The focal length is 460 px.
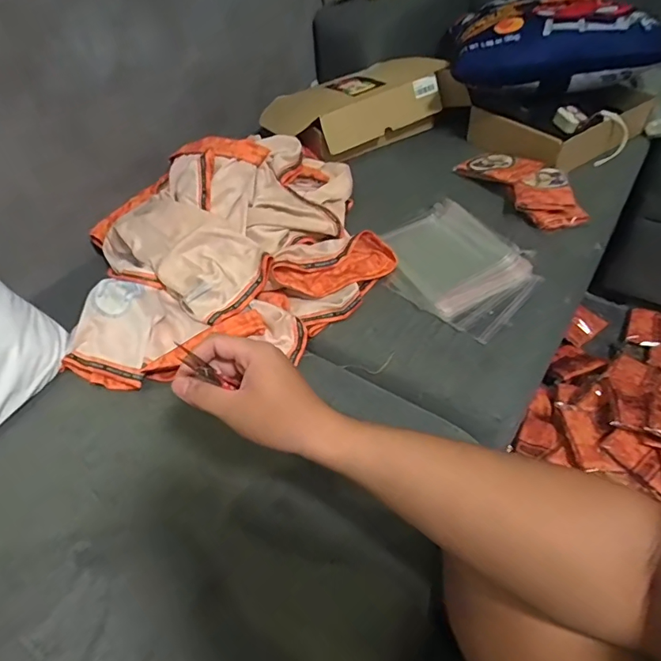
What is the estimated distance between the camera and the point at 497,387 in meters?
0.569

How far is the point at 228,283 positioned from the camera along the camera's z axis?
0.648m

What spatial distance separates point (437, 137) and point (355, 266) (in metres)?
0.490

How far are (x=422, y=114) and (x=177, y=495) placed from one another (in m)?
0.847

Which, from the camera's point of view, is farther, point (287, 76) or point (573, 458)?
point (287, 76)

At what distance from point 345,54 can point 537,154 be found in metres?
0.573

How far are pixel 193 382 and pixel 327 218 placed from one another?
42.1 centimetres

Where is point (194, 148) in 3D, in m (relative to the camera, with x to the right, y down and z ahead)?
(-0.223, -0.299, 0.760)

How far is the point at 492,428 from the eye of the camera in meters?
0.557

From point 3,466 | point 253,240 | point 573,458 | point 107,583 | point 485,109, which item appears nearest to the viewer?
point 107,583

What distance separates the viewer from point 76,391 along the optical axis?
604 millimetres

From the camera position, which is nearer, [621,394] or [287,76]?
[621,394]

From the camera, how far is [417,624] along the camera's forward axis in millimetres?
407

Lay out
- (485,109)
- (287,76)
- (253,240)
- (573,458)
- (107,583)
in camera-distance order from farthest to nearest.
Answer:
(287,76) → (485,109) → (573,458) → (253,240) → (107,583)

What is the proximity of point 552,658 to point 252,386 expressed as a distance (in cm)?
29.5

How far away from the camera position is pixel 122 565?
1.482 ft

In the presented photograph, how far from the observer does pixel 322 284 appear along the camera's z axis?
67.7 centimetres

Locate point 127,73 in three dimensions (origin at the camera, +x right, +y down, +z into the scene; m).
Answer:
(-0.323, -0.410, 0.740)

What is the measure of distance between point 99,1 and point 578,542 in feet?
2.880

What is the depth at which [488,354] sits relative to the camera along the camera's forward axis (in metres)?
0.597

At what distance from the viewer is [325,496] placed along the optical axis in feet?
1.570

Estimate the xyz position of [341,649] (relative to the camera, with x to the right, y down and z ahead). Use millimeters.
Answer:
(9, 272, 396)

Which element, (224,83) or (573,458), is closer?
(573,458)
